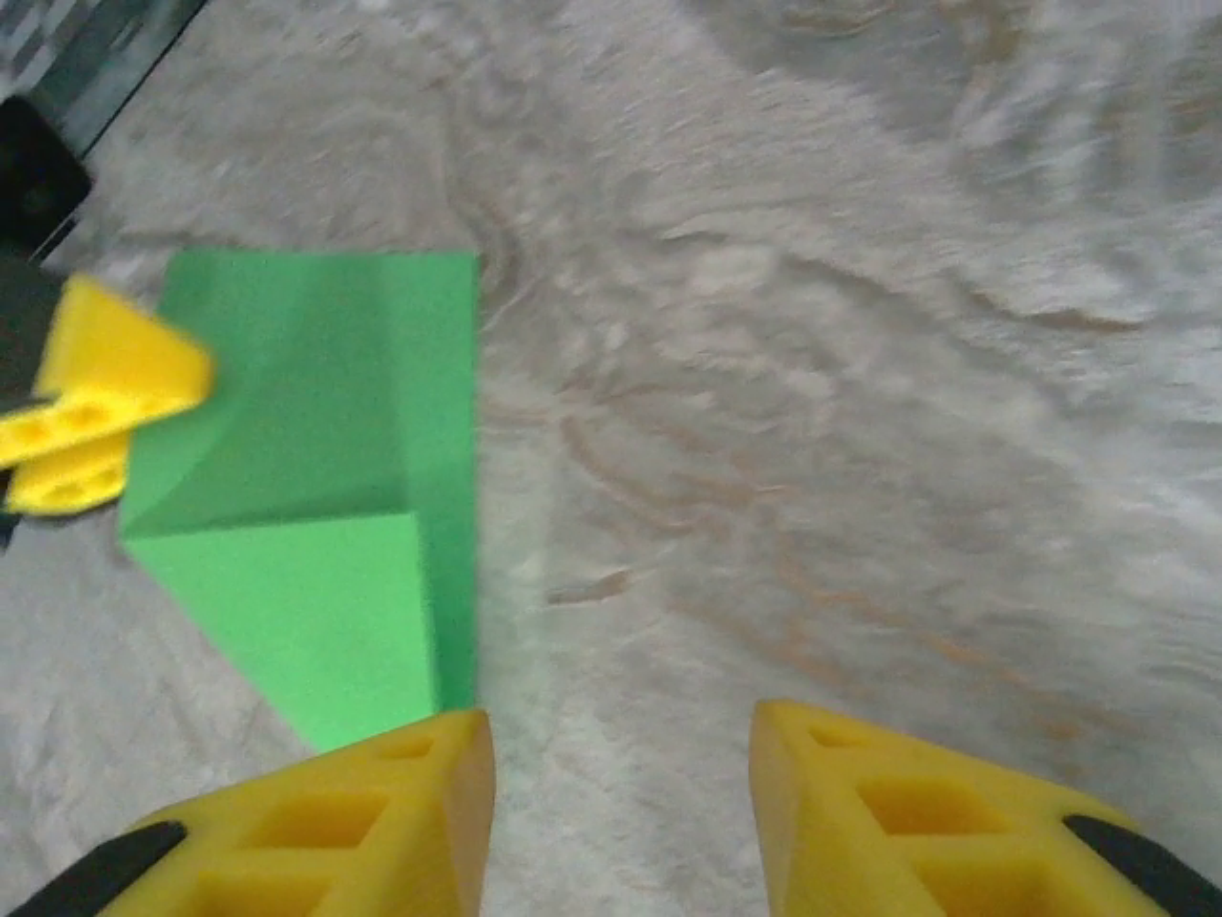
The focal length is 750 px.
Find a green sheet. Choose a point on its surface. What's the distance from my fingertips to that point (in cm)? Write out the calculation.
Where the fingertips would meet: at (621, 741), depth ≈ 9.3 cm
Green sheet: at (298, 507), depth ≈ 20.4 cm
Ahead = object depth - fingertip depth = 20.4 - 9.3 = 11.1 cm
Right of the fingertips ≈ -8.8 cm
Down from the fingertips ≈ -2.2 cm
Distance = sqrt(ahead^2 + right^2 + down^2) = sqrt(11.1^2 + (-8.8)^2 + (-2.2)^2) = 14.3 cm
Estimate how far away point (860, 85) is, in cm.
19.8
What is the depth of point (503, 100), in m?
0.276
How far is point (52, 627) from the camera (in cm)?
31.7
